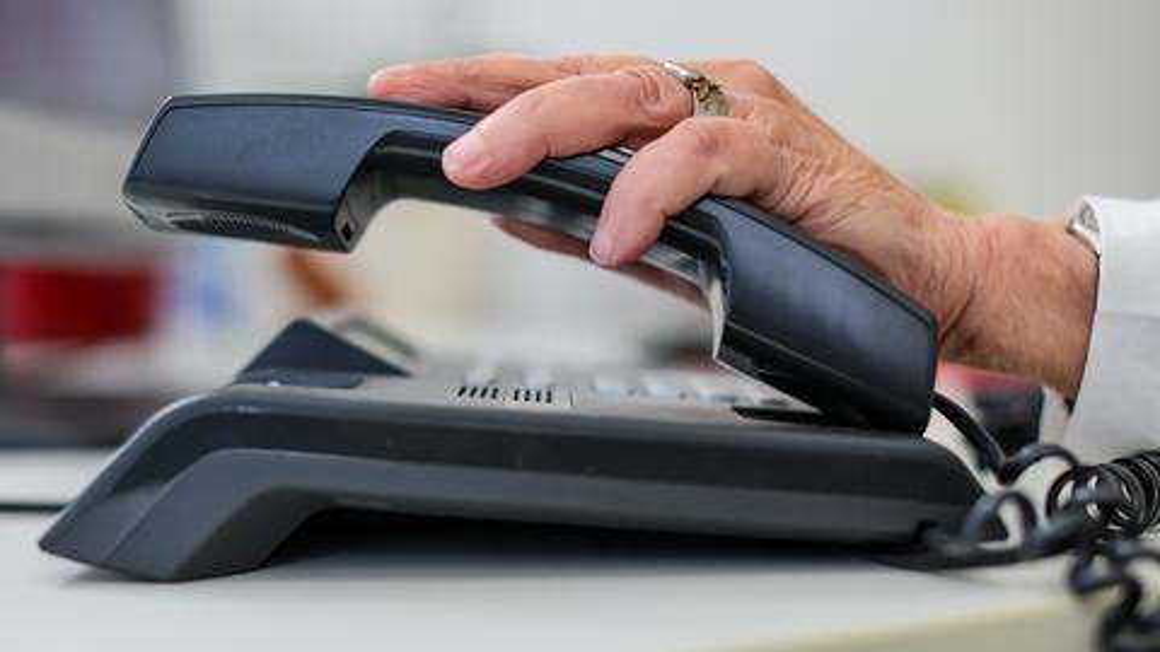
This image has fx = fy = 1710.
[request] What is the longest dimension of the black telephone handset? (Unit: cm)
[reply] 20.0 cm.
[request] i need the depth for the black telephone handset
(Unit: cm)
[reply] 43.3 cm.
